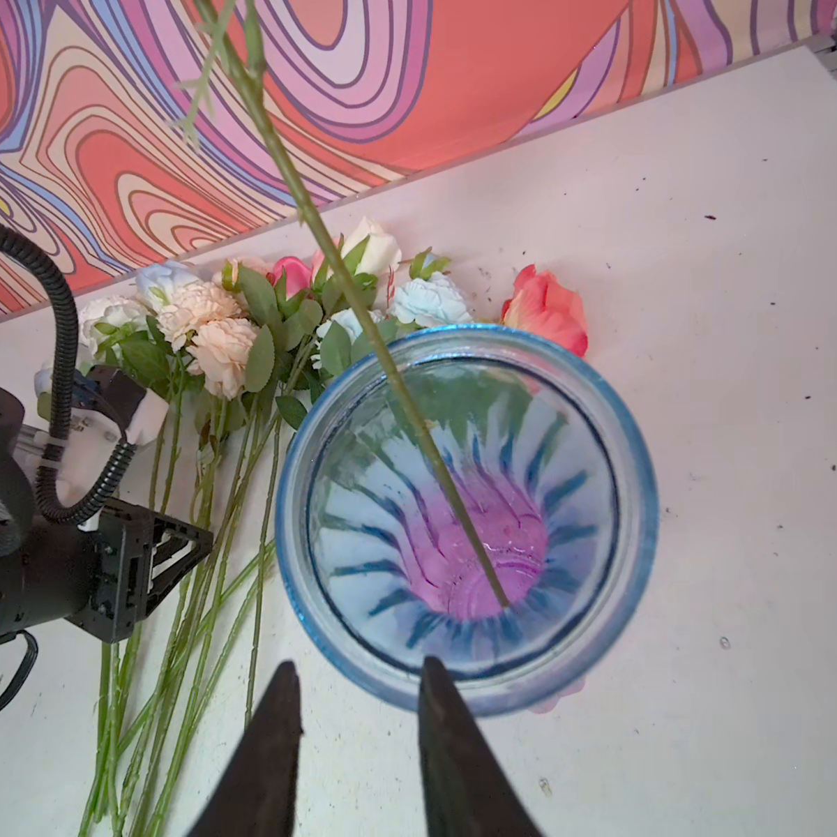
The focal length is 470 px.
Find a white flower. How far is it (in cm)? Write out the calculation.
Position in the image: (221, 344)
Endpoints: (188, 345), (246, 362)
Apparent span = sqrt((246 - 188)**2 + (362 - 345)**2) = 60 px
Real span ~ 5.4 cm
Distance from the camera = focal length * real span / apparent span = 470 * 5.4 / 60 = 42.3 cm
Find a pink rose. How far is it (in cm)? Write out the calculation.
Position in the image: (542, 309)
Endpoints: (514, 293), (585, 322)
Apparent span = sqrt((585 - 514)**2 + (322 - 293)**2) = 77 px
Real span ~ 5.4 cm
Distance from the camera = focal length * real span / apparent span = 470 * 5.4 / 77 = 33.0 cm
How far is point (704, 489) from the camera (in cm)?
29.4
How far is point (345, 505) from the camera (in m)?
0.15
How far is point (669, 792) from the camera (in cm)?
24.1
